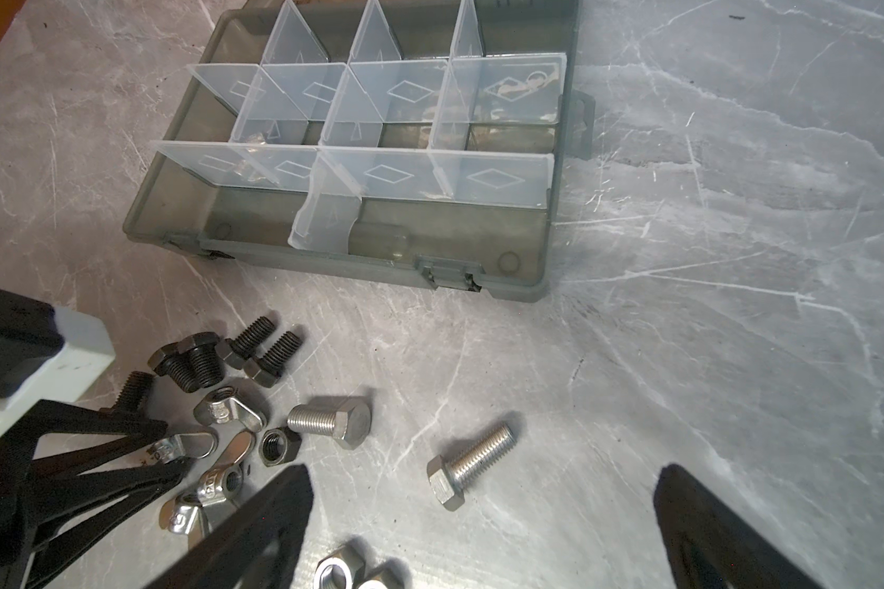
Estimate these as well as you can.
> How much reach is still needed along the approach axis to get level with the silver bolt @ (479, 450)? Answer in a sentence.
It's 7.4 cm.
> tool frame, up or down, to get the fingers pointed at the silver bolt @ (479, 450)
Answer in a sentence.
It's down in the gripper's frame.
